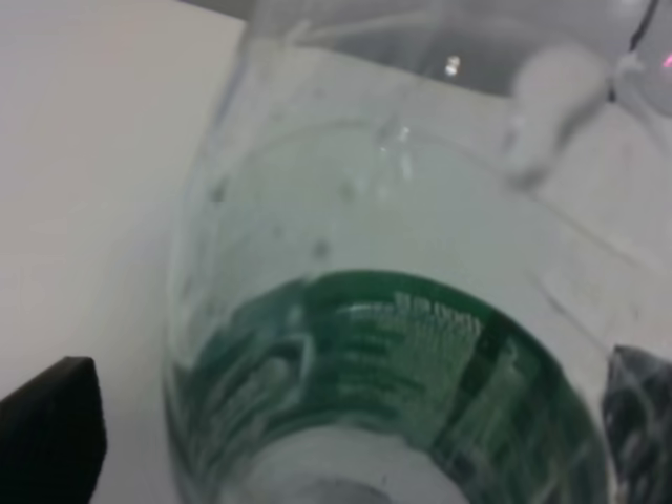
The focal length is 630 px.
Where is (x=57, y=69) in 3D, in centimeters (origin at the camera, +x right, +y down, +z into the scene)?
(-12.0, -8.1, 27.7)

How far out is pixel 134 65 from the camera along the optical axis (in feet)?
0.944

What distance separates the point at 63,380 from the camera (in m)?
0.106

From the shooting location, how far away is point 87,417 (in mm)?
115

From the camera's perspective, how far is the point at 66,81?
272 mm

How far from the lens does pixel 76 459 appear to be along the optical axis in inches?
4.34

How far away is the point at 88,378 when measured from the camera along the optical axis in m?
0.116

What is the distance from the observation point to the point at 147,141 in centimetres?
25.2

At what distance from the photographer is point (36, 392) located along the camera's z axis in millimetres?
101

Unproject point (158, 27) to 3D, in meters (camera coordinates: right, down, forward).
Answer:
(-0.086, -0.112, 0.313)

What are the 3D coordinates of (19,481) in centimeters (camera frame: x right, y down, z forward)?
(-4.5, 3.3, 9.2)

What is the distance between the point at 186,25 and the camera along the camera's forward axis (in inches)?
12.53
